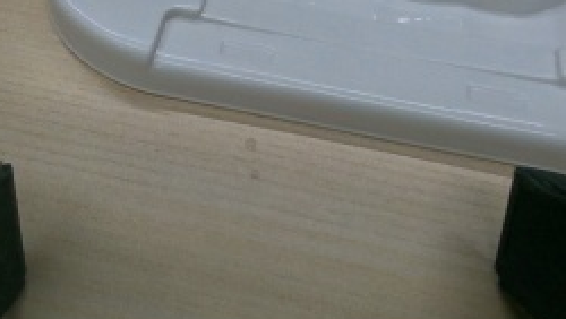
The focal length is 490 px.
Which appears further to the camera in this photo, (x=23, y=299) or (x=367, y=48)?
(x=367, y=48)

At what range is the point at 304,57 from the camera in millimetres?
107

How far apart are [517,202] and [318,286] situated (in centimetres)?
3.7

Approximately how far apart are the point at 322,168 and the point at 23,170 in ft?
0.209

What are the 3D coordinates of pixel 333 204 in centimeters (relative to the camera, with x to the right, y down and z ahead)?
(1.0, 0.9, 10.4)

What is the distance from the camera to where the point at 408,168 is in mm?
110

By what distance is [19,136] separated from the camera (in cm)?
10.2

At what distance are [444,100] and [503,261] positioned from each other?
0.109ft

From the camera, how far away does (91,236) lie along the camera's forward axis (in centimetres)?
9.4

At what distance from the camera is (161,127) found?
107mm

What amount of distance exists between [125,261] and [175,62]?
43 millimetres

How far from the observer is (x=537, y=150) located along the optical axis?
0.107m

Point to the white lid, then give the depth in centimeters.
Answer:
(370,14), 12.1 centimeters

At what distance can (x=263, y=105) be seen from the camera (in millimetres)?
107

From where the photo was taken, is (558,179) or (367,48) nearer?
(558,179)

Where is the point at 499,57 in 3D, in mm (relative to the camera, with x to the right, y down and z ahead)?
(46, -22, 113)

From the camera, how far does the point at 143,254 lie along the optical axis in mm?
94
